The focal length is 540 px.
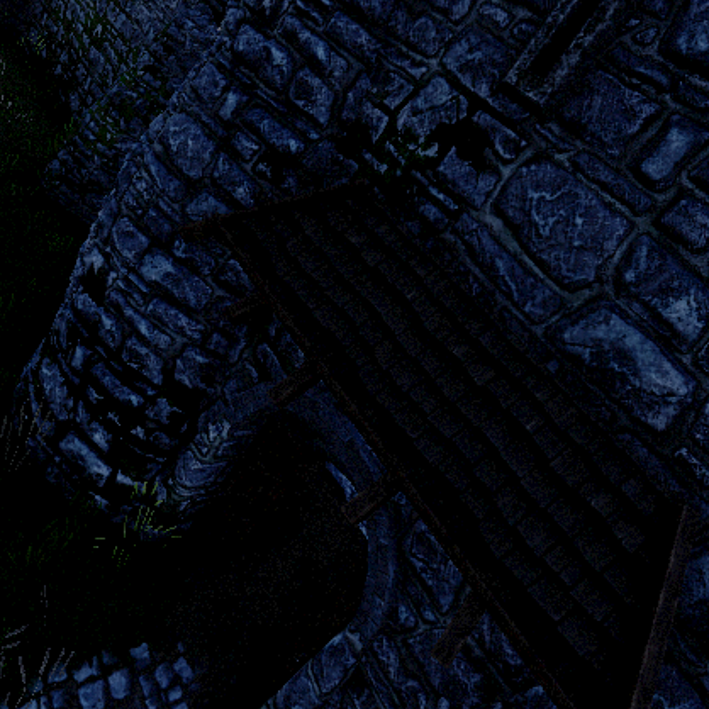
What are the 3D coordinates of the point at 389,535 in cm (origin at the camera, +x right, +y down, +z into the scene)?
(36, 184, 574)

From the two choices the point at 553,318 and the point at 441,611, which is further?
the point at 441,611

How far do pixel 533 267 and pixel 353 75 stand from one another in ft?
10.2

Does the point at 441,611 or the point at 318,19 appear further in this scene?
the point at 318,19

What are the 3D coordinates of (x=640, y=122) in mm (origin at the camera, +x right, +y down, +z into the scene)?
(2310, -1886, 4230)

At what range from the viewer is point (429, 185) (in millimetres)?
5481

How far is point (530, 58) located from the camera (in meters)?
4.69

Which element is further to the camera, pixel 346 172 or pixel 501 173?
pixel 346 172

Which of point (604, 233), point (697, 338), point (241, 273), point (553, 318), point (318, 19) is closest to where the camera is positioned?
point (697, 338)

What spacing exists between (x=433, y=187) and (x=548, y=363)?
6.99 ft

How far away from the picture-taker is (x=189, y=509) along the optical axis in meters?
8.41

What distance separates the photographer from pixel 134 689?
7.14 m

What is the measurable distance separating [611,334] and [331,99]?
401cm

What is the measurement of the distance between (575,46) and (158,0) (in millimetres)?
14344

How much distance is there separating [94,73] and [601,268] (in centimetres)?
1804

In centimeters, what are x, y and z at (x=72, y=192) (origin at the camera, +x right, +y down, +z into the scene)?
(-706, -410, 1348)

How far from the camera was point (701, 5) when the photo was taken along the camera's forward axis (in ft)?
12.9

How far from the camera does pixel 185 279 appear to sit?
7105 millimetres

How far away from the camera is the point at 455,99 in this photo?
5287 mm

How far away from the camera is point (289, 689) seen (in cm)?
648

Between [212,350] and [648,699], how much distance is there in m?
5.95

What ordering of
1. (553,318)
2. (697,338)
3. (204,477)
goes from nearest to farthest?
(697,338) < (553,318) < (204,477)

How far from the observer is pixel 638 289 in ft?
14.0
